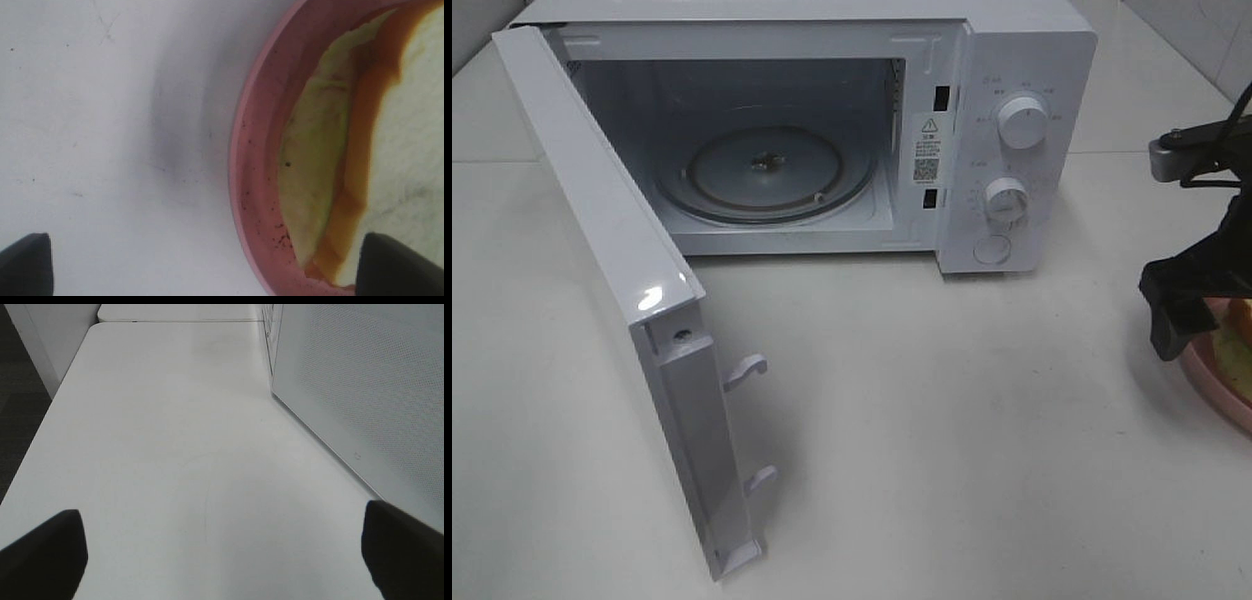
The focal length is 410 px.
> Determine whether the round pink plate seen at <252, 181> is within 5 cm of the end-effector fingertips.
No.
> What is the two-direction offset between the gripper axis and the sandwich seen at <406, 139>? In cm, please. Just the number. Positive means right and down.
[8.7, -1.5]
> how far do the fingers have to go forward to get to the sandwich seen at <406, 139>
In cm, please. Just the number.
6.7
